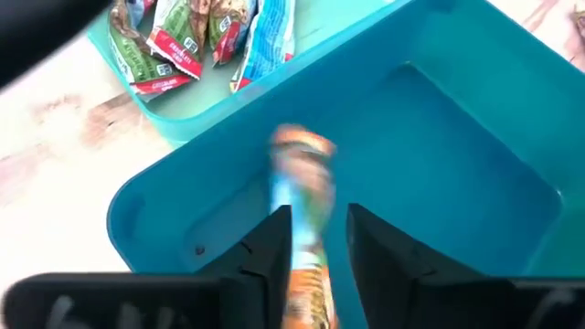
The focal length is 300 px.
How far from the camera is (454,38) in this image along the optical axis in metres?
0.217

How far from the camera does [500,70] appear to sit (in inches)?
8.14

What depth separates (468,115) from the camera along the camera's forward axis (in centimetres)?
23.8

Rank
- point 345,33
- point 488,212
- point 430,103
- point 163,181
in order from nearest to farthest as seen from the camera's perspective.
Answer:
point 163,181 < point 345,33 < point 488,212 < point 430,103

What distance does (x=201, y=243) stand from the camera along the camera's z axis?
0.168 metres

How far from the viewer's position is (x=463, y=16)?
205mm

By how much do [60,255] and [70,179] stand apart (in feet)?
0.144

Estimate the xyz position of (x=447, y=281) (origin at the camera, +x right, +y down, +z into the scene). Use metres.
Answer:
(0.029, 0.022, 0.055)

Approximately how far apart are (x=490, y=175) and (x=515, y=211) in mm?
30

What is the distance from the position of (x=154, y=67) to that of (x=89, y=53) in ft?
0.208

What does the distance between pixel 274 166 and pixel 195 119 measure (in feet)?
0.200

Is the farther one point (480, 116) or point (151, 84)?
point (480, 116)

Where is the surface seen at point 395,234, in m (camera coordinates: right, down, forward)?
(0.027, 0.018, 0.079)

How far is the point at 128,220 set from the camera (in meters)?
0.111

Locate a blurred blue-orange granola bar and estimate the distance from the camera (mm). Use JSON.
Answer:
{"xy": [300, 197], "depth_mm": 160}

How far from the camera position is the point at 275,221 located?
8.9 cm

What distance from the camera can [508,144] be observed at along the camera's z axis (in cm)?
23.1

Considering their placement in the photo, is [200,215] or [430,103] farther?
[430,103]
